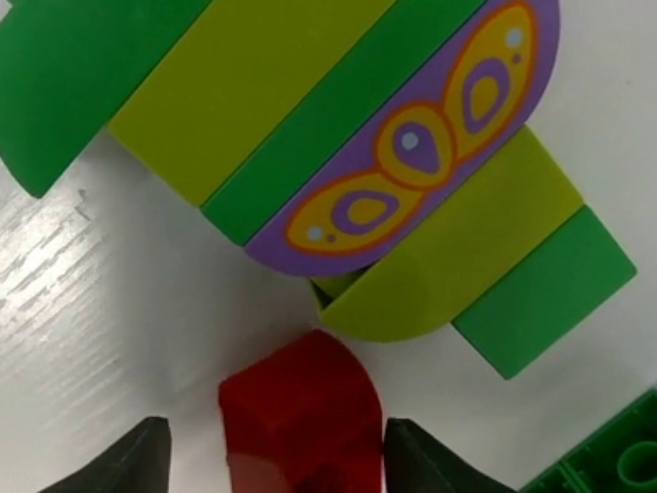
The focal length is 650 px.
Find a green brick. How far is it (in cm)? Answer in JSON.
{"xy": [578, 267], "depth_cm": 11.8}
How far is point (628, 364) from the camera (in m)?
0.167
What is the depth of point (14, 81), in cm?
9.4
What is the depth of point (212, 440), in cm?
16.2
